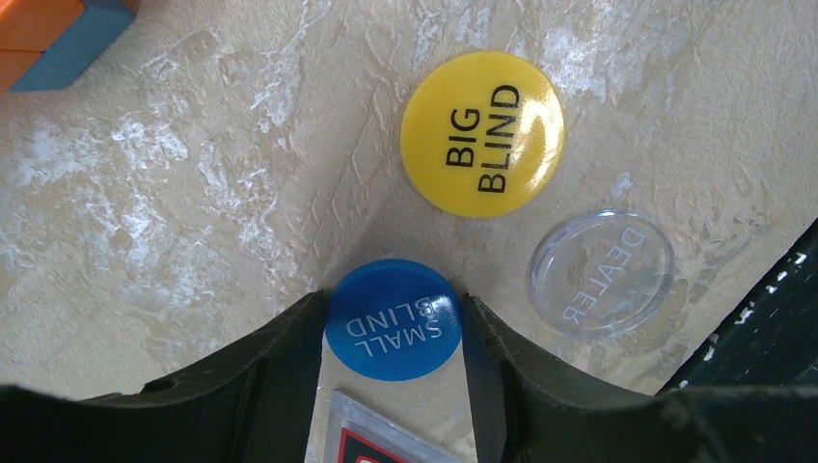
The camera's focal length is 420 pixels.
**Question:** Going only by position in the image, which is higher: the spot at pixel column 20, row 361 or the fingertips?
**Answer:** The fingertips

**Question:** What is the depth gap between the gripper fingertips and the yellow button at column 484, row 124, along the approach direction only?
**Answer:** 26 mm

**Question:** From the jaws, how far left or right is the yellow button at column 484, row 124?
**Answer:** Right 29 mm

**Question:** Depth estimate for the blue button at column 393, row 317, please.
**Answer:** 142 mm

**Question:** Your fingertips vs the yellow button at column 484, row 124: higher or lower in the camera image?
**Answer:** Lower

